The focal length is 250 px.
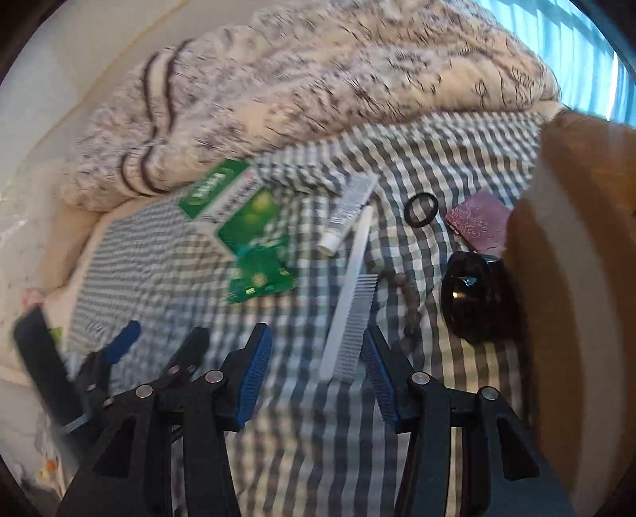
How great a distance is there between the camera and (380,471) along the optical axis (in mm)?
128

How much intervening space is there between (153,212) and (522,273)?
594mm

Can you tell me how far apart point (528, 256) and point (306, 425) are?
0.640ft

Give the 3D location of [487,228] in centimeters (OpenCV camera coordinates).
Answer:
(15.9, -3.6, 18.9)

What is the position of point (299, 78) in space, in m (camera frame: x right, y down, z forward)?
(-0.032, -0.318, 0.323)

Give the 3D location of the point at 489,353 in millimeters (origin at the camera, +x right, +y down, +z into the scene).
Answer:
(130, 66, 145)

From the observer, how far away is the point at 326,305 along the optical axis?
8.47 inches

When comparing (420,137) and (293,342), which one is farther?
(420,137)

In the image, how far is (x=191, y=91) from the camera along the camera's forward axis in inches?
18.96

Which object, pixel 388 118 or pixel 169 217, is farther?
pixel 169 217

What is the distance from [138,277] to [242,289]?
0.26m

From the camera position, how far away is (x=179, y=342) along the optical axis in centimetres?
24.4

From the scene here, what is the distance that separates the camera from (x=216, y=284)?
268 millimetres

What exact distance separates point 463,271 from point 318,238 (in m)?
0.15

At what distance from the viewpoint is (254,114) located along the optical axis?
0.34m

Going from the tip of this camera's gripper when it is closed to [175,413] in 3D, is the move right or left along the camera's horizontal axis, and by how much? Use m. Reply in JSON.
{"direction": "left", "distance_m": 0.048}

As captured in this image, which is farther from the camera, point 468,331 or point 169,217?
point 169,217

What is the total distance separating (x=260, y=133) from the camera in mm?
346

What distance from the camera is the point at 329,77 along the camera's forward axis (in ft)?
0.98

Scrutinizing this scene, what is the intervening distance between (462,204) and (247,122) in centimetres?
34.2

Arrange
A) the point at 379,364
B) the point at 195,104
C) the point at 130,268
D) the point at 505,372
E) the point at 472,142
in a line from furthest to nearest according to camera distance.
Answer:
the point at 195,104
the point at 130,268
the point at 472,142
the point at 505,372
the point at 379,364

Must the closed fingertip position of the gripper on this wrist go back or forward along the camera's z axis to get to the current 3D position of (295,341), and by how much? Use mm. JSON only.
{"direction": "forward", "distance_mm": 76}

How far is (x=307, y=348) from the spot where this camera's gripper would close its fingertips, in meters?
0.08

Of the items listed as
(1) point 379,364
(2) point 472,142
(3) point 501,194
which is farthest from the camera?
(2) point 472,142

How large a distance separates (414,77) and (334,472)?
1.562 feet

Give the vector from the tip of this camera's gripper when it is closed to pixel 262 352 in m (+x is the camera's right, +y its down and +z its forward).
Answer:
(-0.025, 0.001, -0.028)

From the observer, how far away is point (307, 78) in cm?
31.5
